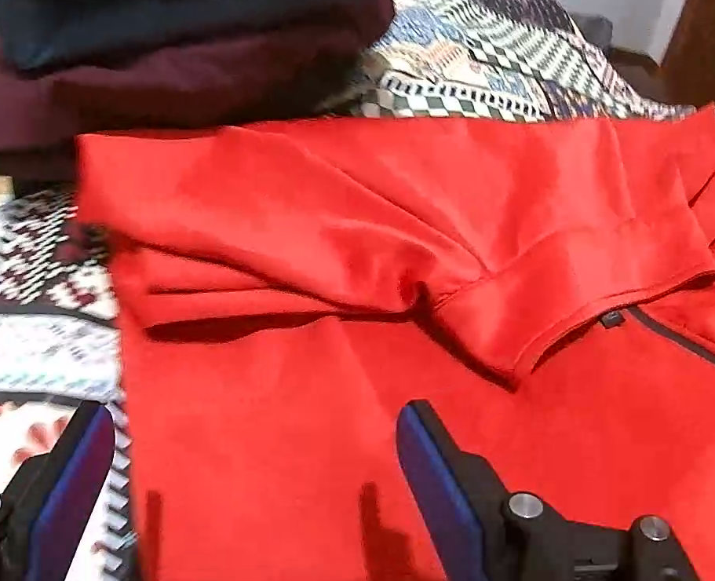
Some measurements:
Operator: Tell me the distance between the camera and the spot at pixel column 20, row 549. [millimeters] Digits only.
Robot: 55
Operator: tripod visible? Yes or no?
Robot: No.
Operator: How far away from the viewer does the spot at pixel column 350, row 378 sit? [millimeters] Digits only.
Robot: 204
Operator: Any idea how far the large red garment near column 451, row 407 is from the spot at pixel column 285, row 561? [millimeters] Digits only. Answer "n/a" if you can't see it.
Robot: 93
